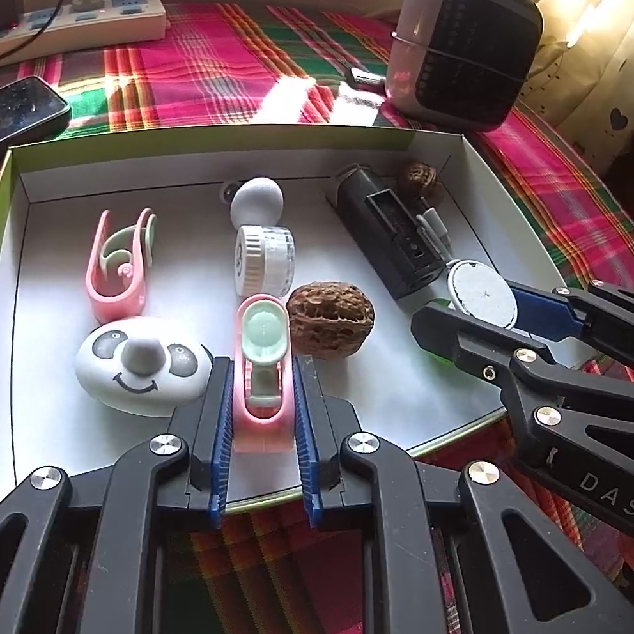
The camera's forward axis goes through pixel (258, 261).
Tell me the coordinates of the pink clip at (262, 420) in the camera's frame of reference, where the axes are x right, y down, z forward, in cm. (0.0, 4.2, 10.2)
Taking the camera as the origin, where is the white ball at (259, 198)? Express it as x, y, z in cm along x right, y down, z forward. (-0.1, -2.8, 15.9)
